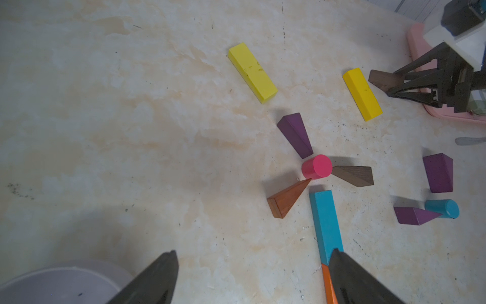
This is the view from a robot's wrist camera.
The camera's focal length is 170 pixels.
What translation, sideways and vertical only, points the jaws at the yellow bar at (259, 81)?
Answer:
1.5 cm to the right; 7.2 cm up.
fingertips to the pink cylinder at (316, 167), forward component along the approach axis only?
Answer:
Approximately 13.8 cm.
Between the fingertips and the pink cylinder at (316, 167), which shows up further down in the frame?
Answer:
The fingertips.
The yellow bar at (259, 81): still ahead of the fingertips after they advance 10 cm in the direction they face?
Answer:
Yes.
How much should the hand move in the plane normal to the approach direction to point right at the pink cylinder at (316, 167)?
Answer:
9.0 cm to the right; 2.2 cm down.
